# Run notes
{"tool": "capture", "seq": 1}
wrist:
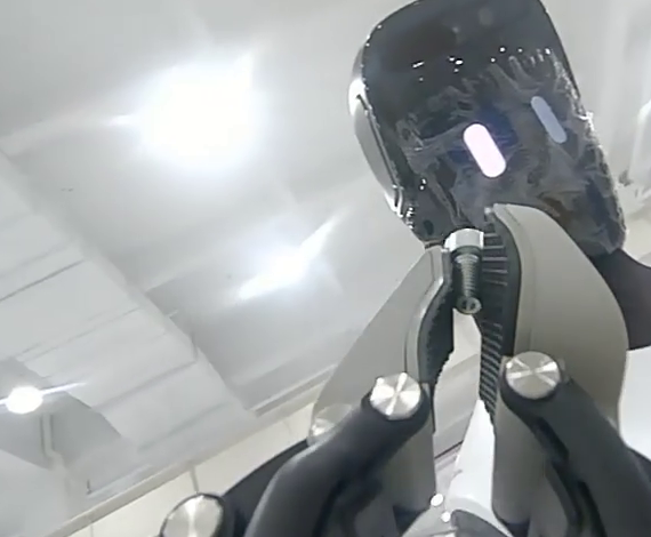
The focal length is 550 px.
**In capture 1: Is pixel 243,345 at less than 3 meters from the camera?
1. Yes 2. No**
2.

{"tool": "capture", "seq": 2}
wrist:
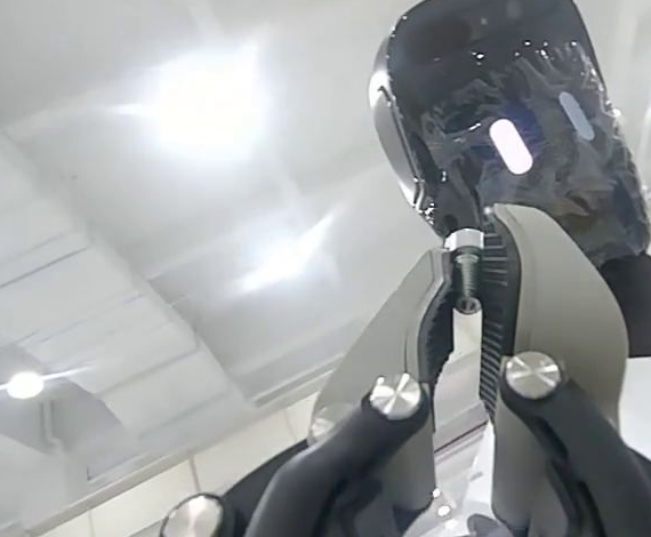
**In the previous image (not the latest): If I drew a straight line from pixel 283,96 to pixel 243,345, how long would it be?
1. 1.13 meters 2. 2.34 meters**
2.

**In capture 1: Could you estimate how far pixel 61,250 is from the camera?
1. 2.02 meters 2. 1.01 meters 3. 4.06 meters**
3.

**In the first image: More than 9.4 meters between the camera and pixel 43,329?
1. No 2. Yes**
1.

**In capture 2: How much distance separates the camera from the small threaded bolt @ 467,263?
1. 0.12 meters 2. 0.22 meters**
1.

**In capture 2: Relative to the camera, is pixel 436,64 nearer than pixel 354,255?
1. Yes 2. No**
1.

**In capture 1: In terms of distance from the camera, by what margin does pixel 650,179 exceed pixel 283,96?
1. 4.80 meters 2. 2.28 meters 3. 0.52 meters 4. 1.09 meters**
4.

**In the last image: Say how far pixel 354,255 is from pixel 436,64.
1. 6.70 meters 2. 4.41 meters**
2.

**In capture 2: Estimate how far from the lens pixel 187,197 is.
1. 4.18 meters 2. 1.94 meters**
1.

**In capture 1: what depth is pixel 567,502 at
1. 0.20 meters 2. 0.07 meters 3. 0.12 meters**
2.

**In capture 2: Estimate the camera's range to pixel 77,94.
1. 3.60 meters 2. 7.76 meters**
1.

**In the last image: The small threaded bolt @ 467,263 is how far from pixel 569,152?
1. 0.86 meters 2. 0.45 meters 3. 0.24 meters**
3.

